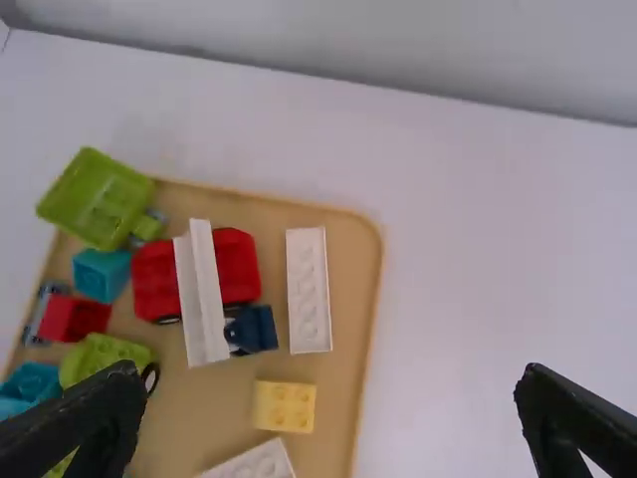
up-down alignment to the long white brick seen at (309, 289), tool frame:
4 in down
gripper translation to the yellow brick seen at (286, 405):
1 in left, 6 in down and 5 in forward
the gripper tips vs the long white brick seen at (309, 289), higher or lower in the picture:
lower
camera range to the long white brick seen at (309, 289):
12 in
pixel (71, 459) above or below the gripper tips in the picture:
below
